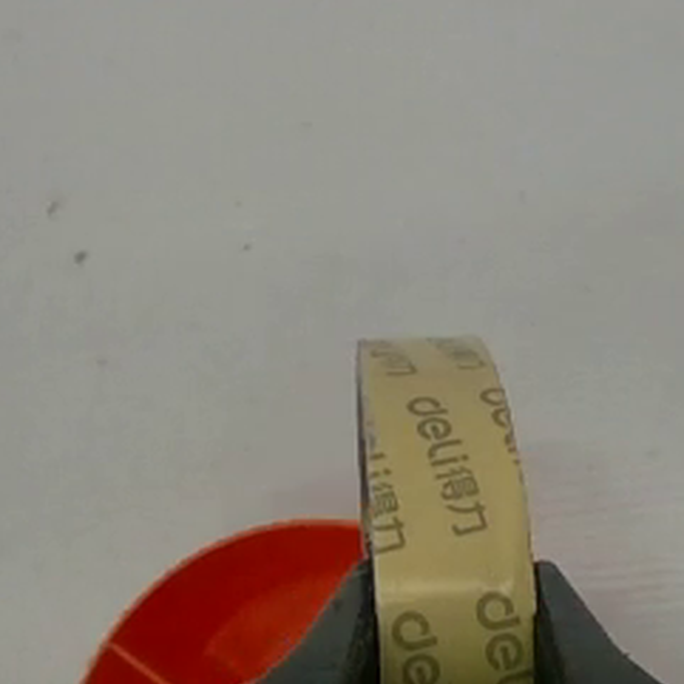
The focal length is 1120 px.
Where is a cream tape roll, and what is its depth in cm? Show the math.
Position in the image: (449, 481)
Edges: (375, 608), (534, 598)
Size in pixels = sqrt((534 - 375)^2 + (608 - 598)^2) = 159 px
Actual size: about 1.7 cm
Depth = focal length * actual size / size in pixels = 1120 * 1.7 / 159 = 12.0 cm
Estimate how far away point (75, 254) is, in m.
0.456
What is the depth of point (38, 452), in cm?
43.9
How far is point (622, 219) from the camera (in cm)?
42.6
